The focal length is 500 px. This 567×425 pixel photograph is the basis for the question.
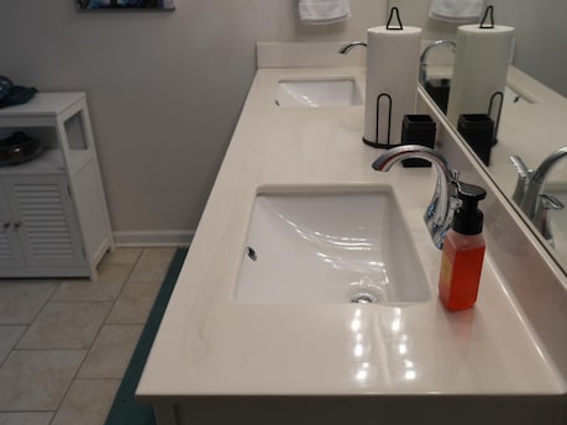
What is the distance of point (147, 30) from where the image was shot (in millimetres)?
2250

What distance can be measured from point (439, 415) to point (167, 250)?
214cm

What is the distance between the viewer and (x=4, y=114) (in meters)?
2.08

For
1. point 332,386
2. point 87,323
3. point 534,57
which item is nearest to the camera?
point 332,386

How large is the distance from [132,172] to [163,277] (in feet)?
1.84

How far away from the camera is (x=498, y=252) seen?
2.87 feet

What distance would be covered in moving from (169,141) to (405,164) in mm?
1504

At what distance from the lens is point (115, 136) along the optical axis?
2471 mm

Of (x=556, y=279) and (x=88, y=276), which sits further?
(x=88, y=276)

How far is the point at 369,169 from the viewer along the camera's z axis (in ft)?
4.18

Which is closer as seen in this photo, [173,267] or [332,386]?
[332,386]

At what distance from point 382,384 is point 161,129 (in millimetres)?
2044

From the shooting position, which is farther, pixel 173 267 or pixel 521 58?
pixel 173 267

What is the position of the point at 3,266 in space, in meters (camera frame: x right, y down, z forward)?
(-1.29, 0.25, 2.37)

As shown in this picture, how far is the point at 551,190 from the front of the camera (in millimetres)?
782

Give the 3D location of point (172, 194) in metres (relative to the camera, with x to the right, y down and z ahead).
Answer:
(-0.57, -0.09, 2.61)

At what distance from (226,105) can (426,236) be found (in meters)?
1.62

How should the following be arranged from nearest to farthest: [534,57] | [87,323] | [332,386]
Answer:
[332,386] < [534,57] < [87,323]

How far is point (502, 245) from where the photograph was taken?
862mm

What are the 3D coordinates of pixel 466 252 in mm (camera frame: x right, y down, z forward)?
(260, 57, 709)

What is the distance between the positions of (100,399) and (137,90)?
137cm

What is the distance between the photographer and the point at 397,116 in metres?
1.36

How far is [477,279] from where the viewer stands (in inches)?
29.5
